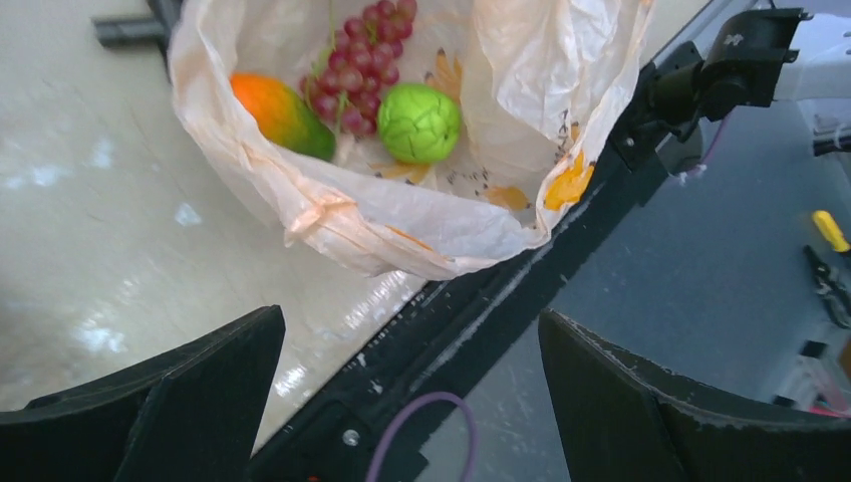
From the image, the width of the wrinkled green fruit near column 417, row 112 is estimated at 69 millimeters.
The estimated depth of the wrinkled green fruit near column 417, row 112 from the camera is 343 millimeters.
